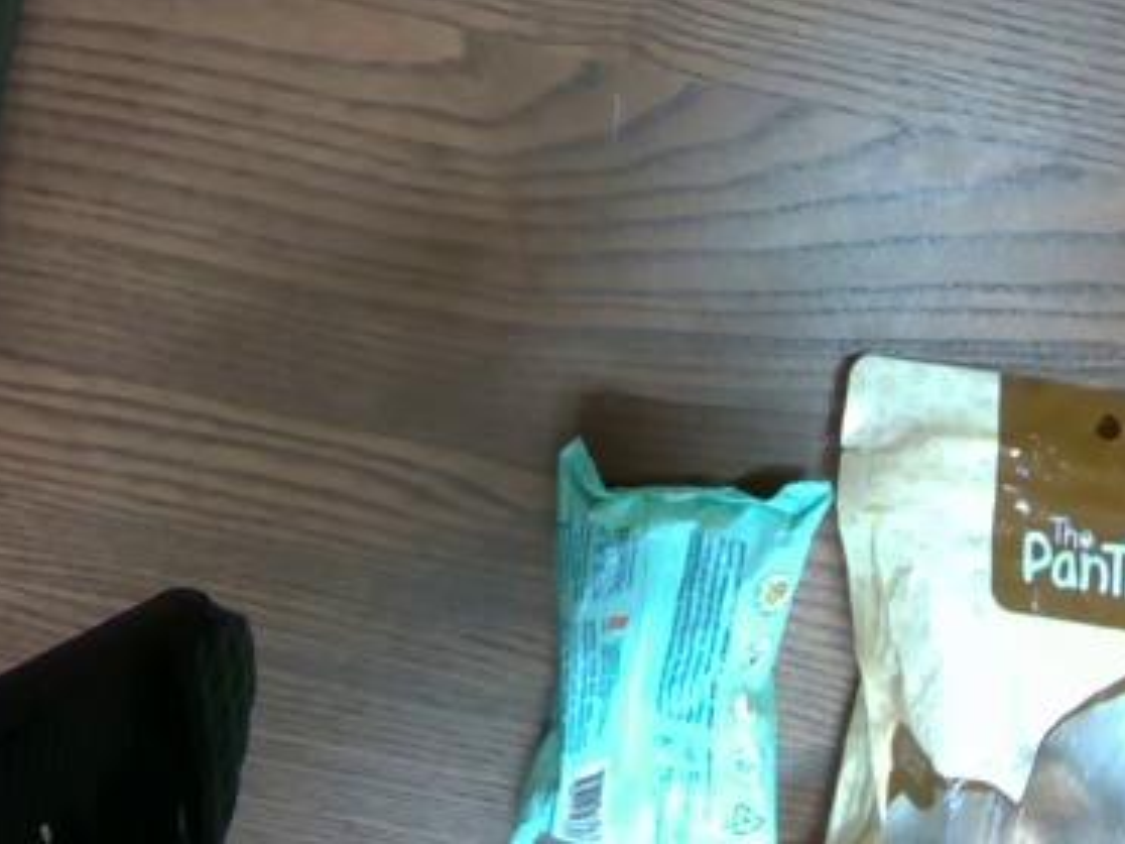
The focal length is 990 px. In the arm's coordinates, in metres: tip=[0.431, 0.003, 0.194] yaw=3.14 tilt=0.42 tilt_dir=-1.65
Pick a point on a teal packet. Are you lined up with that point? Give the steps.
Teal packet: pixel (678, 558)
Going straight down, the gripper lands at: (679, 389)
Error right in the image ≈ 0.000 m
Error up in the image ≈ -0.042 m
Image right, in the arm's axes = (cos(yaw), sin(yaw)) = (cos(3.14), sin(3.14)) = (-1.000, 0.002)
Image up, in the arm's axes = (-sin(yaw), cos(yaw)) = (-0.002, -1.000)
Move = error right × image right + error up × image up = 0.000 × (-1.000, 0.002) + (-0.042) × (-0.002, -1.000) = (0.000, 0.042) m
Goal = tip + move = (0.431, 0.003) + (0.000, 0.042) = (0.431, 0.045) m
Length of the move = √(0.000² + 0.042²) = 0.042 m
Lined up (within 0.02 m)? 0.042 ≥ 0.02, so no
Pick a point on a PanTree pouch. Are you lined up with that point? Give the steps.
PanTree pouch: pixel (1059, 512)
Going straight down, the gripper lands at: (679, 389)
Error right in the image ≈ 0.106 m
Error up in the image ≈ -0.031 m
Image right, in the arm's axes = (cos(yaw), sin(yaw)) = (cos(3.14), sin(3.14)) = (-1.000, 0.002)
Image up, in the arm's axes = (-sin(yaw), cos(yaw)) = (-0.002, -1.000)
Move = error right × image right + error up × image up = 0.106 × (-1.000, 0.002) + (-0.031) × (-0.002, -1.000) = (-0.106, 0.031) m
Goal = tip + move = (0.431, 0.003) + (-0.106, 0.031) = (0.325, 0.034) m
Length of the move = √((-0.106)² + 0.031²) = 0.110 m
Lined up (within 0.02 m)? 0.110 ≥ 0.02, so no
